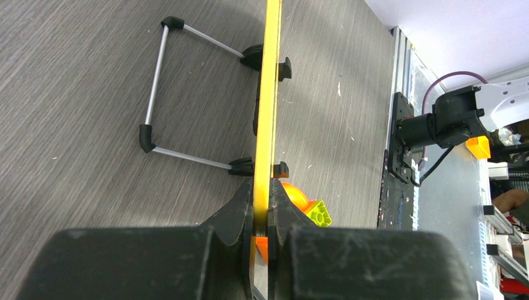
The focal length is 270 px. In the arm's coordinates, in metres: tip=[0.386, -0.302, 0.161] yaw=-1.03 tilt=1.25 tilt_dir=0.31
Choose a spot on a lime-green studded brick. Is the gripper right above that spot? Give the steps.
Lime-green studded brick: pixel (316, 212)
Going straight down, the gripper lands at: (177, 206)
Error right in the image: about 0.163 m
Error up in the image: about 0.000 m
Image right, in the arm's axes = (cos(yaw), sin(yaw)) = (cos(-1.03), sin(-1.03)) = (0.515, -0.857)
Image up, in the arm's axes = (-sin(yaw), cos(yaw)) = (0.857, 0.515)
Move = error right * image right + error up * image up = 0.163 * (0.515, -0.857) + 0.000 * (0.857, 0.515) = (0.084, -0.140) m
Target = tip + move = (0.386, -0.302) + (0.084, -0.140) = (0.470, -0.442) m
Distance to move = sqrt(0.084^2 + (-0.140)^2) = 0.163 m
Lined up (within 0.02 m)? 0.163 >= 0.02, so no
